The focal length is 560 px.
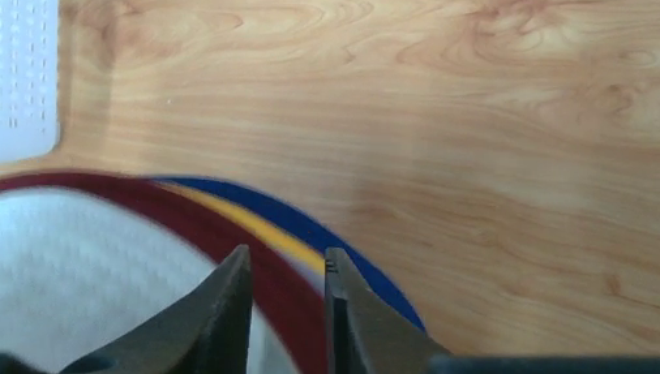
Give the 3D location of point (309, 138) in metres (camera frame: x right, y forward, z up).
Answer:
(-0.012, 0.318, 0.027)

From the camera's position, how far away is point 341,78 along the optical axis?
1.008 ft

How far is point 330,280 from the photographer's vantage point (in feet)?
0.391

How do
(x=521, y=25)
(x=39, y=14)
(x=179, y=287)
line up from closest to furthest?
1. (x=179, y=287)
2. (x=521, y=25)
3. (x=39, y=14)

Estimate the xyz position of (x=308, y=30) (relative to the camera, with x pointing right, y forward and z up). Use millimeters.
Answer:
(-12, 321, 90)

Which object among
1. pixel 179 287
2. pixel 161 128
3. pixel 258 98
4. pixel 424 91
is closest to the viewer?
pixel 179 287

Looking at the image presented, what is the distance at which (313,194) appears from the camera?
0.315 metres

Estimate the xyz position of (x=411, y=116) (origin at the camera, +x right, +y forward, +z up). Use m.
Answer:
(0.041, 0.283, 0.035)

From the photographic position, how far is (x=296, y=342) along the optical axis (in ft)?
0.518

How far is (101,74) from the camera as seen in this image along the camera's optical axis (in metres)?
0.434

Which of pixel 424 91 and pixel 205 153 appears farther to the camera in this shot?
pixel 205 153

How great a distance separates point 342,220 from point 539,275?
0.343ft

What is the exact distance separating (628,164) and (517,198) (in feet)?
0.151

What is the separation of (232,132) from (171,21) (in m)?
0.103

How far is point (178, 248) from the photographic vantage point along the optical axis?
17.2cm

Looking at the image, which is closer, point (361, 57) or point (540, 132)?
point (540, 132)

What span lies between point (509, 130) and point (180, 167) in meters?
0.220

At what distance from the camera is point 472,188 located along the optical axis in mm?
264

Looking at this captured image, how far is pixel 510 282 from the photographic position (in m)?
0.253

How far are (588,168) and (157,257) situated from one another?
17.6cm

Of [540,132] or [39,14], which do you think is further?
[39,14]

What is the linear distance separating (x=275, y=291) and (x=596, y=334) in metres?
0.147

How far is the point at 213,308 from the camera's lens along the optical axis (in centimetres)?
9.9
